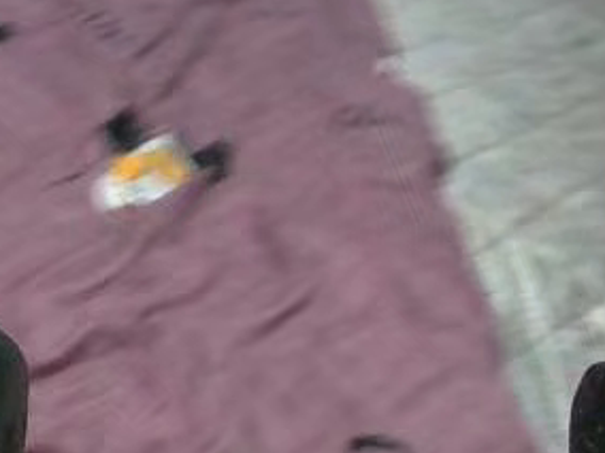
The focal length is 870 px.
Input: How far is it from pixel column 41, row 81 over to pixel column 493, row 73?
Options: 13.5 in | 9.2 in | 19.8 in | 29.1 in
Output: 19.8 in
Input: How far is it from pixel column 167, row 56 over to pixel column 145, row 230?
Options: 5.2 in | 1.2 in | 2.5 in | 11.0 in
Output: 11.0 in
Input: How far is it from pixel column 495, row 252 over to pixel column 171, row 105?
Options: 6.6 in | 2.0 in | 3.7 in | 11.9 in
Output: 11.9 in
Input: Find the depth of pixel column 99, row 283.
Options: 21.6 in | 45.3 in
Output: 21.6 in
Input: Where along the depth axis is pixel column 171, row 105, counting from the camera?
Options: 17.3 in | 30.3 in
Output: 30.3 in
Input: Give me the depth of pixel column 145, row 230.
Options: 8.7 in | 14.4 in | 23.8 in | 39.2 in
Output: 23.8 in
